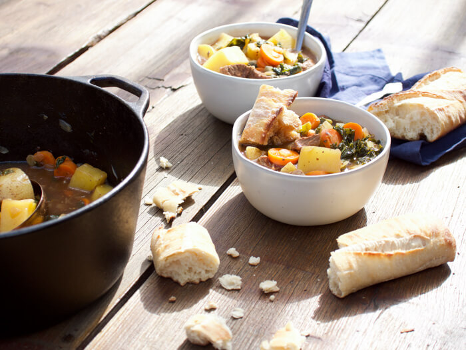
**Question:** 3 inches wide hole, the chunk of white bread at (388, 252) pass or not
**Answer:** Yes.

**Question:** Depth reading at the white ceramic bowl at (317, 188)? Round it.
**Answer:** 24 inches.

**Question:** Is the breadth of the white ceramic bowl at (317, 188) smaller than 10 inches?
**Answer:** Yes.

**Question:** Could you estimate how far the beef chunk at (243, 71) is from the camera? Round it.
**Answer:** 30 inches.

